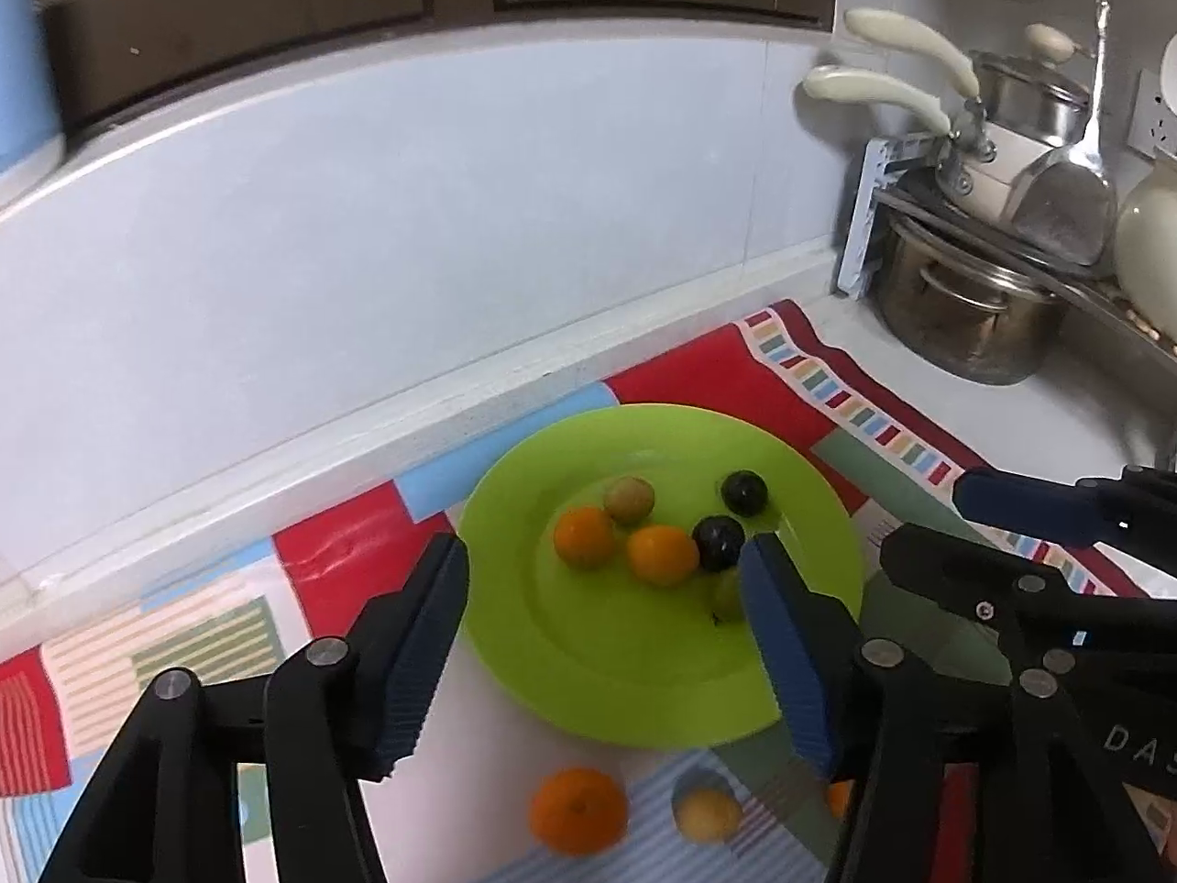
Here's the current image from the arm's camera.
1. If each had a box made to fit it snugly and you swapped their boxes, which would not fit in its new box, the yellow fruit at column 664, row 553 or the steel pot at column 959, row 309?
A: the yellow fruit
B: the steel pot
B
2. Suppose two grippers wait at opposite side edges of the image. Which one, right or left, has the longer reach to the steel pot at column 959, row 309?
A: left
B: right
A
